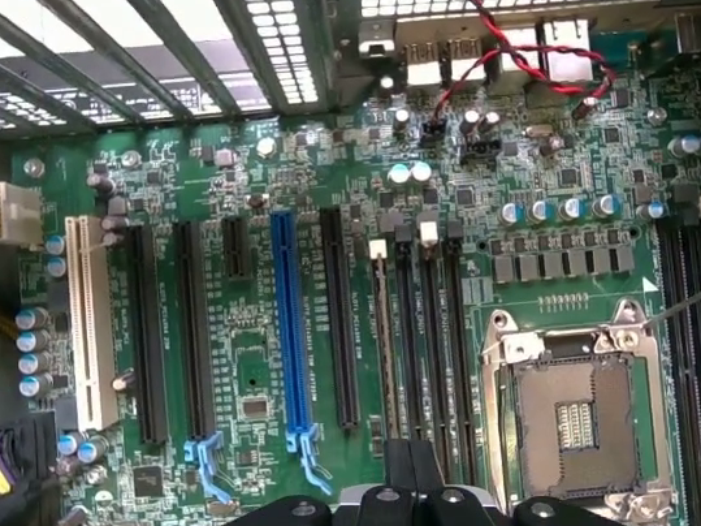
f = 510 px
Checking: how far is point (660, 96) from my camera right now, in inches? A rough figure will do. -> 9 inches from the camera.
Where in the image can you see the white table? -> No white table in view, so I can't say.
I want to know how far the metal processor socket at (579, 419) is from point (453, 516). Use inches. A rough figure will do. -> approx 6 inches
